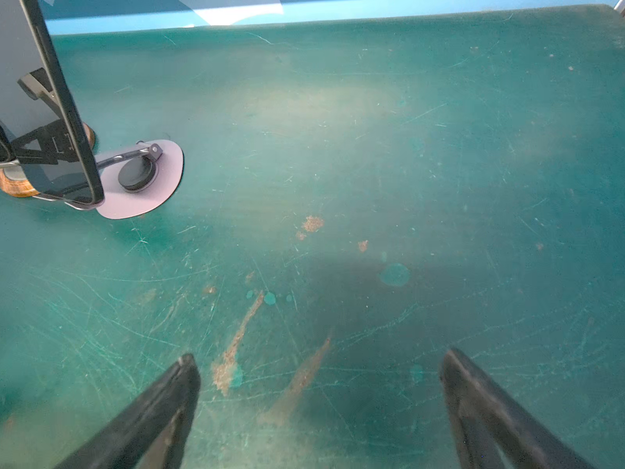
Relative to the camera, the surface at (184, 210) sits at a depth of 223 mm.
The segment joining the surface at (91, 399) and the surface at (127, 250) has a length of 94 mm.
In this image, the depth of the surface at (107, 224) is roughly 227 mm.
